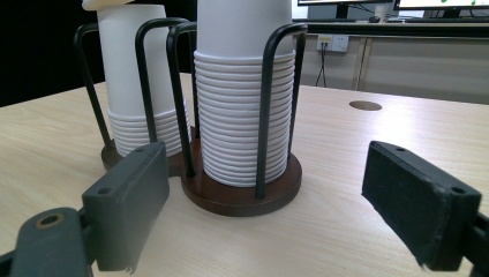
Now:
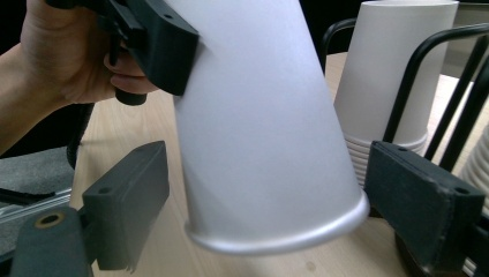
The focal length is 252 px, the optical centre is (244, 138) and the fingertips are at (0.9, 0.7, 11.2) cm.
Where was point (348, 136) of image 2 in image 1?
[120, 116]
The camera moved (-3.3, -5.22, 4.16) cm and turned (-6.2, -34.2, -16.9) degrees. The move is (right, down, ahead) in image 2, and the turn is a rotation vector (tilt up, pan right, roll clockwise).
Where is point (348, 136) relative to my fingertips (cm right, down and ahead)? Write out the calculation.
Same point in image 1: (120, 116)
Lens distortion: small
With the camera's turn undone = (120, 116) rotated by (6.2, 34.2, 16.9) degrees = (292, 80)
Parallax in x = 292 − 348 = -56 px
Pixels from centre = 292 − 244 = 48 px
Depth = (focal length × move right − pixels from centre × move ahead) / parallax = (252 × (-3.3) − 48 × 4.16) / (-56) = (-831.6 − 199.68) / (-56) = -1031.28 / (-56) = 18.4 cm
Right of the camera = (x − centre x) × depth / focal length = (348 − 244) × 18.4 / 252 = 7.6 cm
Down from the camera = (y − centre y) × depth / focal length = (136 − 138) × 18.4 / 252 = -0.1 cm
From the fingertips = (right, down, depth) − fingertips = (7.6, -0.1, 18.4) − (0.9, 0.7, 11.2) = (6.7, -0.8, 7.2) cm
Between the fingers? no
